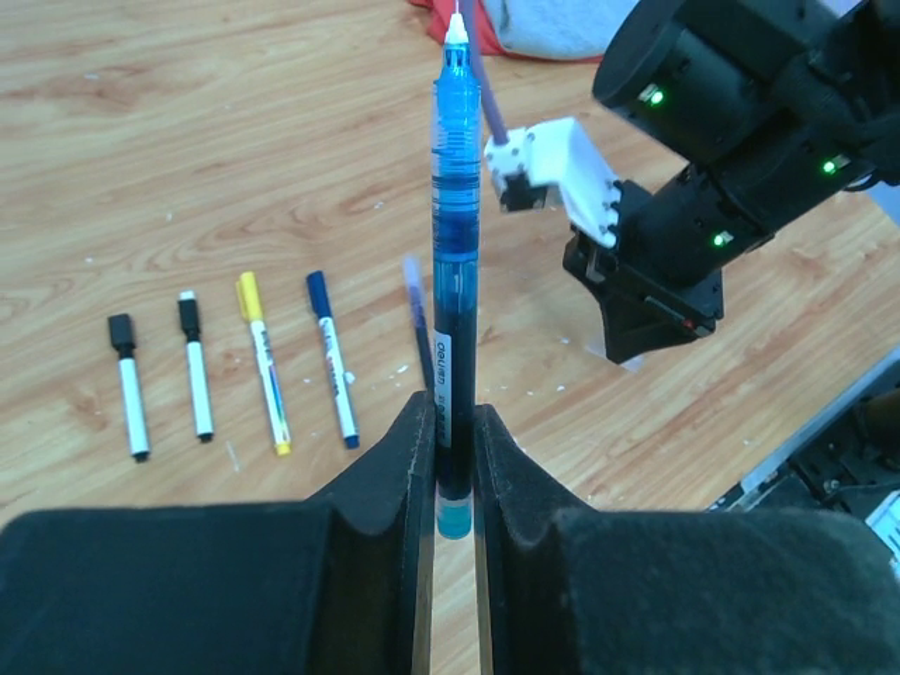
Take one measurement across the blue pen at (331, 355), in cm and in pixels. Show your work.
Actual span ≈ 13.7 cm
Opposite edges: (314, 273), (352, 448)
Span in pixels = √((352 - 314)² + (448 - 273)²) = 179 px
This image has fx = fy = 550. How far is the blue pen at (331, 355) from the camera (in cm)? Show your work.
Distance = focal length × actual span / span in pixels = 550 × 13.7 / 179 = 42.1 cm
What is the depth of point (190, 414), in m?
0.368
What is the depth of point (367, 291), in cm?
43.6
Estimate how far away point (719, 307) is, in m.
0.321
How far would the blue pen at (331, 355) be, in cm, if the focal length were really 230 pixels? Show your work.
Distance = focal length × actual span / span in pixels = 230 × 13.7 / 179 = 17.6 cm
